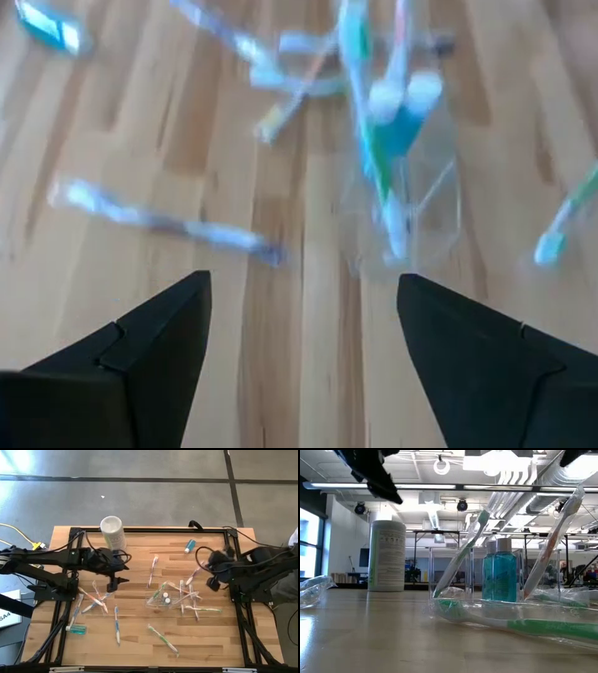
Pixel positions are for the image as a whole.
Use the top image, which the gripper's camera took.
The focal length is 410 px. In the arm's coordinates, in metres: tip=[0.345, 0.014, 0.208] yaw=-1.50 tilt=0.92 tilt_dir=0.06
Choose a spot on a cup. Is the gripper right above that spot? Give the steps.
Cup: at (400, 187)
Going straight down, the gripper lands at: (285, 410)
Error right in the image ≈ 0.102 m
Error up in the image ≈ 0.175 m
Image right, in the arm's axes = (cos(yaw), sin(yaw)) = (cos(-1.50), sin(-1.50)) = (0.071, -0.997)
Image up, in the arm's axes = (-sin(yaw), cos(yaw)) = (0.997, 0.071)
Move = error right × image right + error up × image up = 0.102 × (0.071, -0.997) + 0.175 × (0.997, 0.071) = (0.182, -0.089) m
New position = tip + move = (0.345, 0.014) + (0.182, -0.089) = (0.527, -0.075) m
Length of the move = √(0.182² + (-0.089)²) = 0.203 m
Lined up (within 0.02 m)? 0.203 ≥ 0.02, so no
